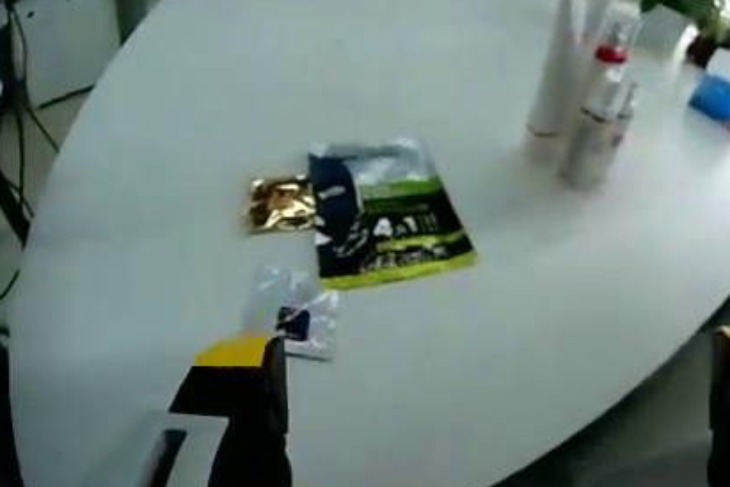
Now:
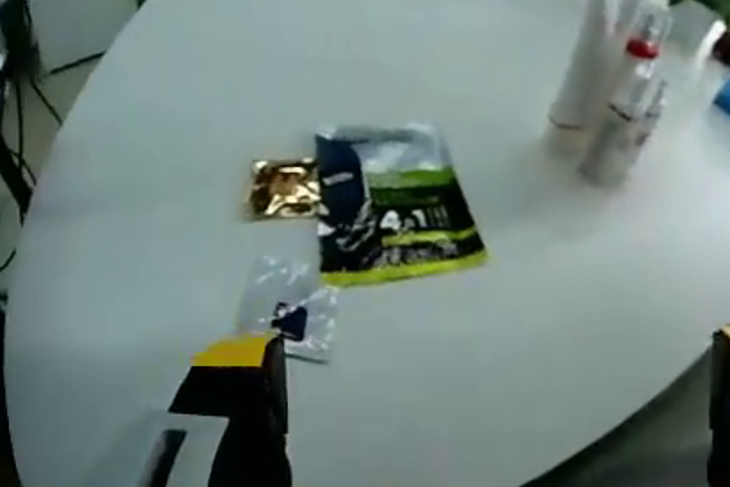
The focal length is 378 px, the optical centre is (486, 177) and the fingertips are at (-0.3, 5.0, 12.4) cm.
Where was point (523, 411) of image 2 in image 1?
[515, 401]
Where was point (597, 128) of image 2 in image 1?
[572, 133]
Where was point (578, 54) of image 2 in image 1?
[549, 64]
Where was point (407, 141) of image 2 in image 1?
[393, 156]
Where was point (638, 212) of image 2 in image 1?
[616, 212]
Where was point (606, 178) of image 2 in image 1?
[583, 181]
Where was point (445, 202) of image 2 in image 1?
[434, 209]
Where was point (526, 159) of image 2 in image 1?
[507, 166]
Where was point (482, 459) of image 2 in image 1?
[478, 449]
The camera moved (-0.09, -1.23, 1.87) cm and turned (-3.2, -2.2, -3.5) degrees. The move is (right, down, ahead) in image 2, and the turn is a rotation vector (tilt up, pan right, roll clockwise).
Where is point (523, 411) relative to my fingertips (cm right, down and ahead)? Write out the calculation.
Same point in image 1: (515, 401)
Lens distortion: too large to triangulate
Depth ≈ 19.2 cm
Right of the camera ≈ 2.2 cm
Down from the camera ≈ 13.8 cm
From the fingertips = (right, down, depth) − fingertips = (2.2, 13.8, 19.2) − (-0.3, 5.0, 12.4) = (2.5, 8.8, 6.8) cm
Would closing now pinch that exact spot? no
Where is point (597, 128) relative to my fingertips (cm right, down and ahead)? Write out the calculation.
Same point in image 1: (572, 133)
Lens distortion: small
With the camera's turn undone = (572, 133) rotated by (3.2, 2.2, 3.5) degrees = (591, 117)
Shift in y = 117 − 128 = -11 px
Pixels from centre = 117 − 177 = -60 px
Depth = (focal length × move down − pixels from centre × move ahead) ÷ shift = (378 × (-1.23) − (-60) × 1.87) ÷ (-11) = (-464.94 − (-112.2)) ÷ (-11) = -352.74 ÷ (-11) = 32.1 cm
Right of the camera ≈ 9.8 cm
Down from the camera ≈ -4.3 cm
From the fingertips = (right, down, depth) − fingertips = (9.8, -4.3, 32.1) − (-0.3, 5.0, 12.4) = (10.1, -9.3, 19.7) cm
Would closing now pinch that exact spot? no
